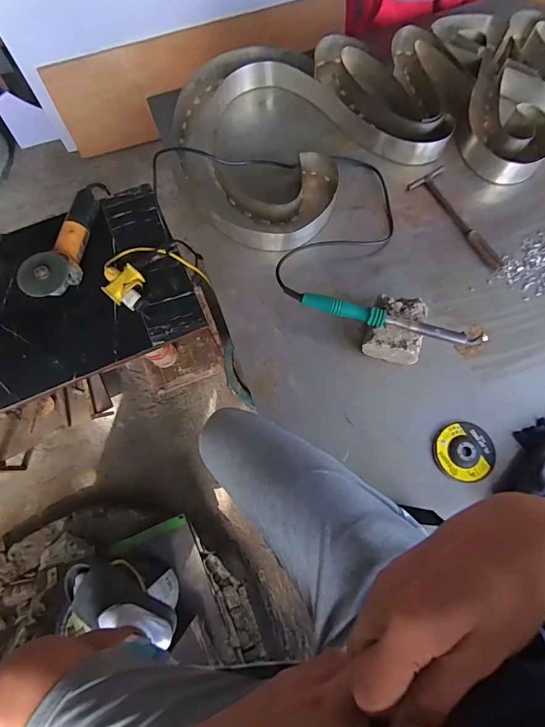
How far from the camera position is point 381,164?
2.505 feet

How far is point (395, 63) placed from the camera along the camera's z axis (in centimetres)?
84.2

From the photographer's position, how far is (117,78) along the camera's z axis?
157.7cm

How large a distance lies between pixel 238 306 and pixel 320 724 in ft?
1.860

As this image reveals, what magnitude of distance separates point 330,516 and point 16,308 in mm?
815

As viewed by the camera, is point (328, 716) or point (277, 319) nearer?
point (328, 716)

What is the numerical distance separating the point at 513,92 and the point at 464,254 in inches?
16.59

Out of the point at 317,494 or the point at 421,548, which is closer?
the point at 421,548

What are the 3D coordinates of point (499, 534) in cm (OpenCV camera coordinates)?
(11.5, 8.7, 19.8)

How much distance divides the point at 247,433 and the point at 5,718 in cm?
38.9

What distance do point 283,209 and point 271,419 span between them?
0.374 meters

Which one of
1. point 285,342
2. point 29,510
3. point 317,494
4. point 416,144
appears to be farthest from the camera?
point 29,510

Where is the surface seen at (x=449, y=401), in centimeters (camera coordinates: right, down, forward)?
(28.9, 6.2, 63.7)

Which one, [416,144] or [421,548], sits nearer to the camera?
[421,548]

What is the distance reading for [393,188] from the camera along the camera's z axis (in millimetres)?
745

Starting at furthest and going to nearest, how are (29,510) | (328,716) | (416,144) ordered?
1. (29,510)
2. (416,144)
3. (328,716)

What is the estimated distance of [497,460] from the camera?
0.606 meters

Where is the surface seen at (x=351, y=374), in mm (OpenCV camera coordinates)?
(131, 19, 647)

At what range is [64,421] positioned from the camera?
4.256 feet

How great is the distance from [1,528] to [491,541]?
161.2 cm

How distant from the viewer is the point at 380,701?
0.183m

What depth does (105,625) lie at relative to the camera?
80.9 cm

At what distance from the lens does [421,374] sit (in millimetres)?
643
